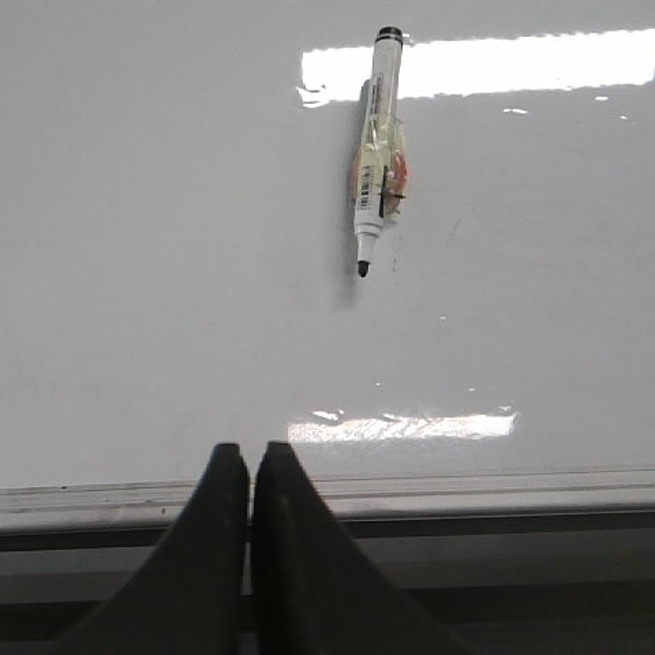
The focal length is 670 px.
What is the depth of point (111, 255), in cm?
35.5
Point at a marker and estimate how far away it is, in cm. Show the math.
Pixel: (380, 139)
Opposite edges: (359, 150), (401, 154)
Span in the image = √((401 - 359)² + (154 - 150)²) = 42 px
Actual span ≈ 2.2 cm
Distance from the camera = focal length × actual span / span in the image = 670 × 2.2 / 42 = 35.1 cm
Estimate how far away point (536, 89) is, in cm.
38.5
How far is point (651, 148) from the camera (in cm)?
37.4
